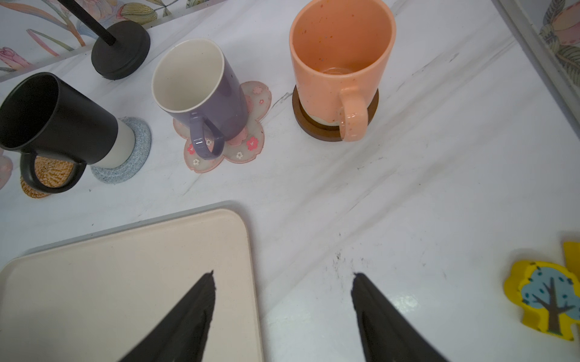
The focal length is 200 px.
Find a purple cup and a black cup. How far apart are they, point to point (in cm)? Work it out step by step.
Purple cup: pixel (192, 59), depth ≈ 24.1 cm
Black cup: pixel (55, 125), depth ≈ 21.4 cm
Gap across the image ≈ 15.4 cm
Depth gap = 24.1 - 21.4 = 2.7 cm
Total distance = sqrt(gap across the image^2 + depth gap^2) = sqrt(15.4^2 + 2.7^2) = 15.6 cm
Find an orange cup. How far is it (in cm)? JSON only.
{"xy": [343, 33], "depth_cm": 21.7}
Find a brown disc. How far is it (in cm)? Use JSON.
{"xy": [323, 132], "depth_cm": 25.3}
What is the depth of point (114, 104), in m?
0.351
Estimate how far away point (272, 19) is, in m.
0.331
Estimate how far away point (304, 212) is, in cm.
24.3
